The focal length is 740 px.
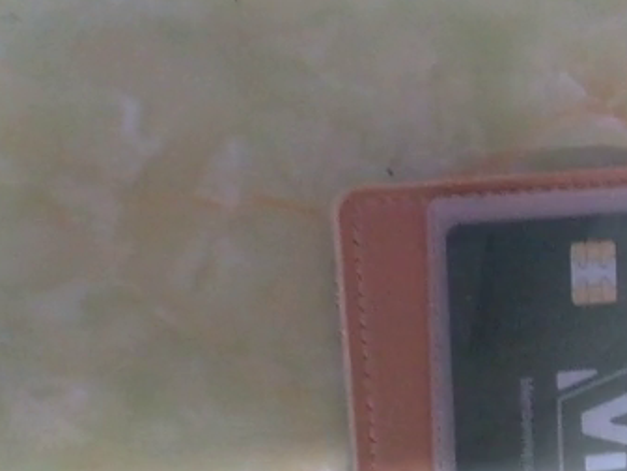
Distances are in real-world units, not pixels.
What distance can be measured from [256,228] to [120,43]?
0.041 metres

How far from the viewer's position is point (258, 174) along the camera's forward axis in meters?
0.134

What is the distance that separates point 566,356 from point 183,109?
8.2cm

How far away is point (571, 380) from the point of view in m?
0.129

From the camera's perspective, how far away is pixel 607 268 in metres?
0.128

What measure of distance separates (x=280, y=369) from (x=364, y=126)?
0.155ft

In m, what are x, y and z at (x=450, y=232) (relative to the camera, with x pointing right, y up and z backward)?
(0.024, 0.000, -0.127)

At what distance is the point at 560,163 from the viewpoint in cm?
13.7

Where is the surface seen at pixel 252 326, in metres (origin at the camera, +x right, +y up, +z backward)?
(-0.011, -0.017, -0.135)

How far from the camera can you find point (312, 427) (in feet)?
0.444

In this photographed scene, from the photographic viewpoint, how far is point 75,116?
13.3 cm

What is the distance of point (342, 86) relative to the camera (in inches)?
5.30

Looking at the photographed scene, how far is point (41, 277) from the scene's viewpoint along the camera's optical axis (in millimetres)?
133

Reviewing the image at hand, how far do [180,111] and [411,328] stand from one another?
0.188 ft
